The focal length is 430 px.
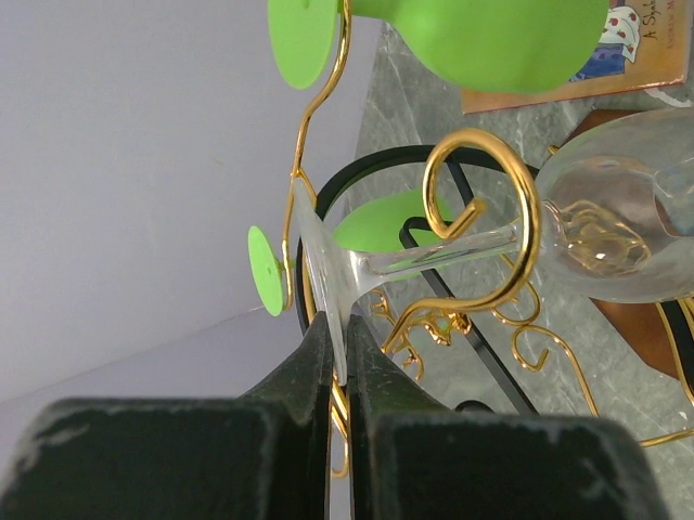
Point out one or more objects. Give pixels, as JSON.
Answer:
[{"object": "wine glass", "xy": [618, 217]}]

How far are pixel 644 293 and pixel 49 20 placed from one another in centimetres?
46.8

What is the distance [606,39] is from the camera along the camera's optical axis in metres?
0.308

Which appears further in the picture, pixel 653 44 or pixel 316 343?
pixel 653 44

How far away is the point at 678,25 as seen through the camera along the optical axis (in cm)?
27.3

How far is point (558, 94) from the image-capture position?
1.149 ft

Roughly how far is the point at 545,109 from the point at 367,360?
0.358 metres

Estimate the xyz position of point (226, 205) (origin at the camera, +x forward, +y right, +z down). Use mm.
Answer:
(589, -166, -80)

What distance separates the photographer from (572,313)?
1.323 feet

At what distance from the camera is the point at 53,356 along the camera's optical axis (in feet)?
1.977

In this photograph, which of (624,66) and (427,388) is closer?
(624,66)

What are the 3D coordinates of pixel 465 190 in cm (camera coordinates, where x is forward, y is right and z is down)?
(31.6, 8.9, -5.4)

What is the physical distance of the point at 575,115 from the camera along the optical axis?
13.72 inches

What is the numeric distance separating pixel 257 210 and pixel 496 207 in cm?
34.0

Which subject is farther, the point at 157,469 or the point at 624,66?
the point at 624,66

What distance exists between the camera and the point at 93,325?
23.83 inches

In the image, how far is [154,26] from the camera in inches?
15.79

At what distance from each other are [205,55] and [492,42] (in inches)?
13.16
